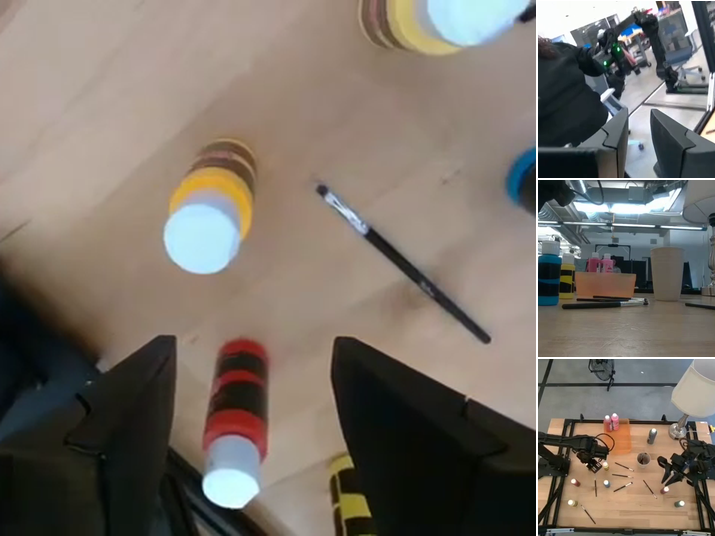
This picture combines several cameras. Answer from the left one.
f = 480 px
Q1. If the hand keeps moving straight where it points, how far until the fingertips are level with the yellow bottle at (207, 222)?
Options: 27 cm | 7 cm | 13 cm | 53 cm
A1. 7 cm

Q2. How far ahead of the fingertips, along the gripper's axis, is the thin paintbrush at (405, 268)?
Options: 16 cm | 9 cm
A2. 16 cm

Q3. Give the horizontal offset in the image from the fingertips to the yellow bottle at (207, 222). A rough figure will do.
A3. 1 cm to the left

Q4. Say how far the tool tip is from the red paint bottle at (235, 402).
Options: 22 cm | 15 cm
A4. 15 cm

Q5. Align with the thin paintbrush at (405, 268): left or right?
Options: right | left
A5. right

